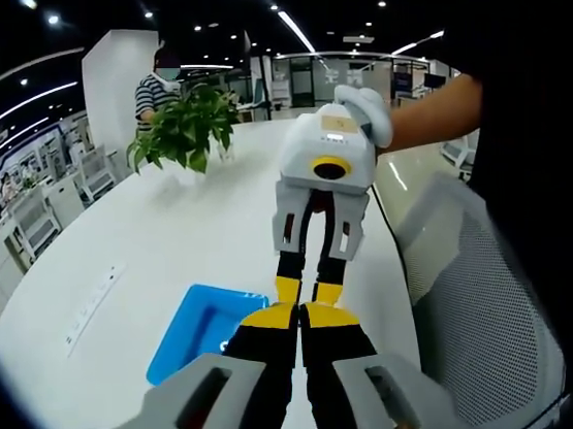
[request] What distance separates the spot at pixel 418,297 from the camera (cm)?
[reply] 32.7
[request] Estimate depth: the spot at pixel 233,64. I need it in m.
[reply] 4.631
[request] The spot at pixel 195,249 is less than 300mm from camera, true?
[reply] no
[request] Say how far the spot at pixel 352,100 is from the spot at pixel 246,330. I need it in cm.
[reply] 16.1
